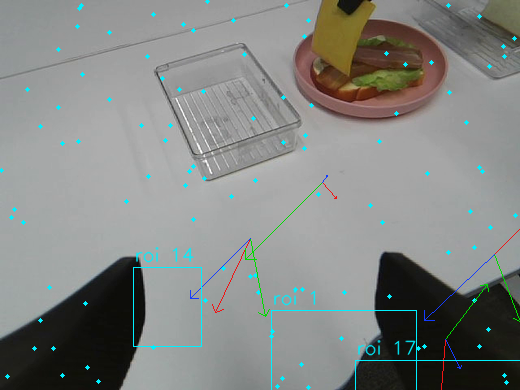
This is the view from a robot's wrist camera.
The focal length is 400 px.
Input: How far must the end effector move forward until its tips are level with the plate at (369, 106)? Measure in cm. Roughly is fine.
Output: 40
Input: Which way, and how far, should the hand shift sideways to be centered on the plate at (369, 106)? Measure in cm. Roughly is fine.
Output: 14 to the right
